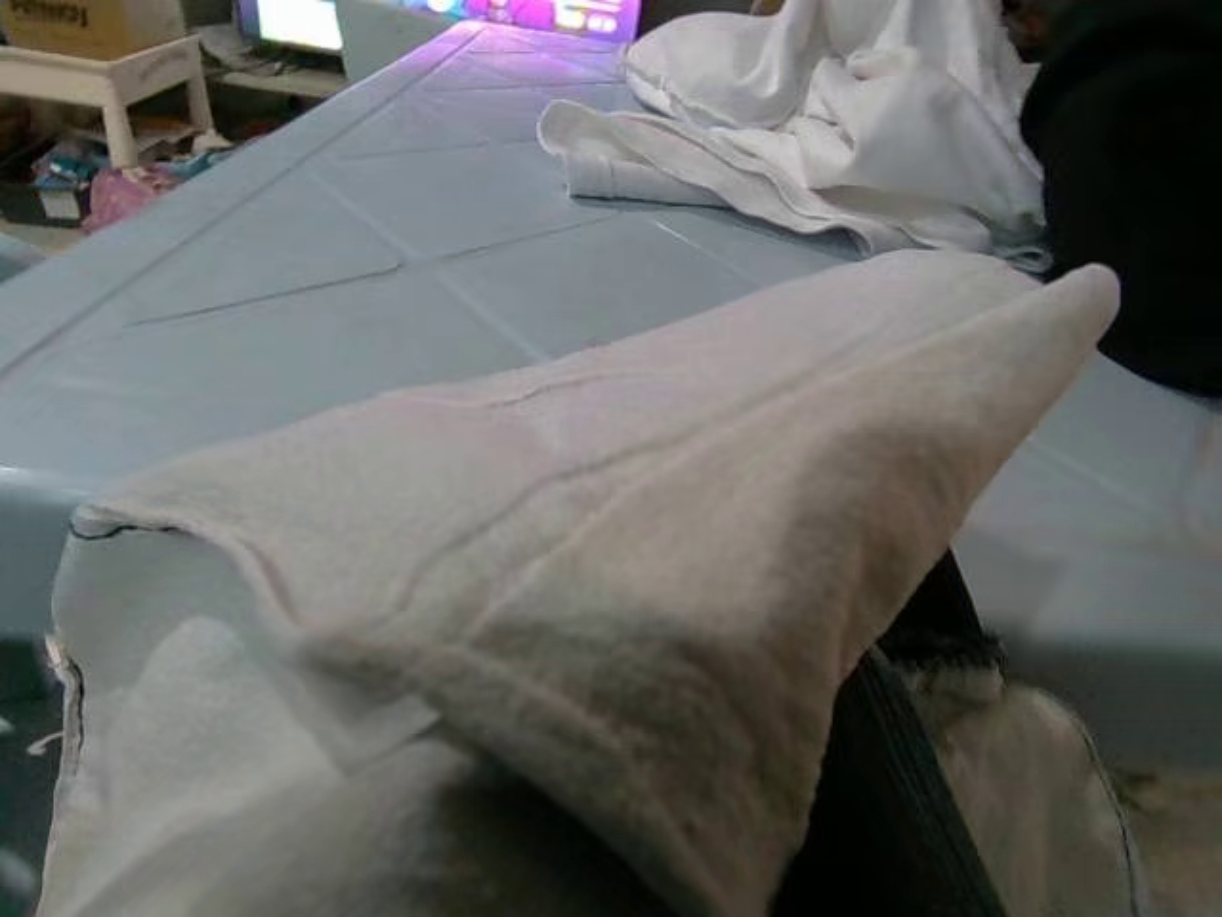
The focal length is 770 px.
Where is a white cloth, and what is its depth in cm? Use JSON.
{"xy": [860, 115], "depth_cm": 30.8}
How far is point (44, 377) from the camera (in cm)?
16.5
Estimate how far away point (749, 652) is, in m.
0.07
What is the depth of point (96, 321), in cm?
18.8
